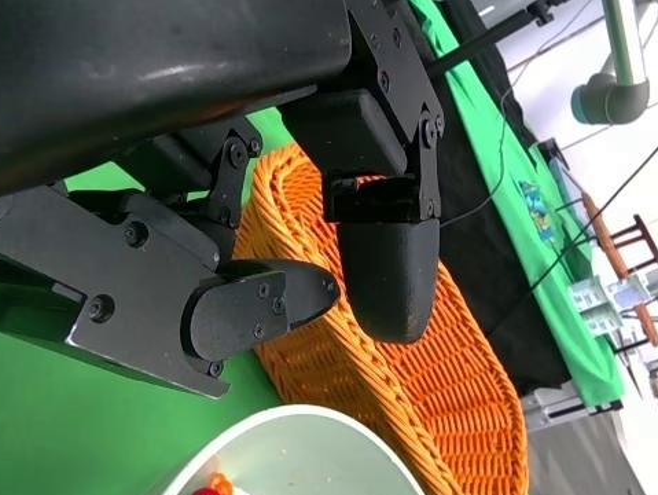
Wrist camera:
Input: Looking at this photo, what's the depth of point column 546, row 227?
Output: Maybe 103.8 cm.
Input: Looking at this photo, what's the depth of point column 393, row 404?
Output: Maybe 29.7 cm.
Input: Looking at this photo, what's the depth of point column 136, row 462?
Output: Maybe 27.0 cm.
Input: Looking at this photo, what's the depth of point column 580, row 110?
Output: Maybe 150.6 cm.
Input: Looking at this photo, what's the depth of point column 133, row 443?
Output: Maybe 27.3 cm.
